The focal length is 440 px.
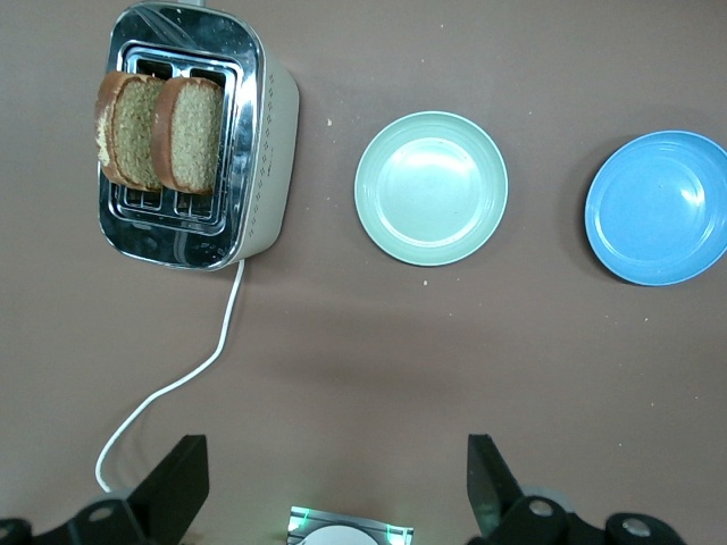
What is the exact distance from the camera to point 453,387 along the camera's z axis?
64.1 centimetres

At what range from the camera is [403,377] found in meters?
0.642

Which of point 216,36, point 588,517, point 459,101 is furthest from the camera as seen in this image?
point 588,517

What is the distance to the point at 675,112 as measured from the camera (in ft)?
1.833

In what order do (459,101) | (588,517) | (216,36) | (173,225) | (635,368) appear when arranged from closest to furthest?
1. (216,36)
2. (173,225)
3. (459,101)
4. (635,368)
5. (588,517)

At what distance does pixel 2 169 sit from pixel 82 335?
0.851 ft

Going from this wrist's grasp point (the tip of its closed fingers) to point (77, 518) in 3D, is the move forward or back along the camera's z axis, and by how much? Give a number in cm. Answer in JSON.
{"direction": "back", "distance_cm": 6.1}

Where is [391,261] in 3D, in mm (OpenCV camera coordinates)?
(33, -22, 614)

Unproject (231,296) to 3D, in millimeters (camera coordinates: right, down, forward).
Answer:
(-195, 28, 631)

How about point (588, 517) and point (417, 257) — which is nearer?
point (417, 257)

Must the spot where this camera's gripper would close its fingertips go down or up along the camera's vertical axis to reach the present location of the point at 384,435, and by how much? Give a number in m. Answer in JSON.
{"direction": "down", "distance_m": 0.176}

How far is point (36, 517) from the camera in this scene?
28.34 inches

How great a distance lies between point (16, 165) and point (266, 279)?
390 mm

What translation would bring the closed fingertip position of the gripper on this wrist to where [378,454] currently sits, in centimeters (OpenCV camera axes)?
(2.8, 20.7, 50.2)

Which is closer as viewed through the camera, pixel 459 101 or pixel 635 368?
pixel 459 101

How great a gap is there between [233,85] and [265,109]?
1.40 inches

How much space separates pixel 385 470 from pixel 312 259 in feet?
1.121

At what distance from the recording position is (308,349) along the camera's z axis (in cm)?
64.3

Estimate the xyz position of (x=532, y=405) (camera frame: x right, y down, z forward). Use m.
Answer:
(0.240, 0.188, 0.639)

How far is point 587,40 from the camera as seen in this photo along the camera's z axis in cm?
55.1

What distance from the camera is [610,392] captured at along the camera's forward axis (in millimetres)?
629

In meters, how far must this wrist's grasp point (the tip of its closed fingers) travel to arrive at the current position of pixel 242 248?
0.330

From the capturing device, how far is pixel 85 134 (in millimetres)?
607

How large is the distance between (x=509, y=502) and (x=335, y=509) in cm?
65.7

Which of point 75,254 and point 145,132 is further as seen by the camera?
point 75,254

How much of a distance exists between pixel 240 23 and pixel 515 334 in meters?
0.504

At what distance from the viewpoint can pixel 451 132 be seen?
567 mm
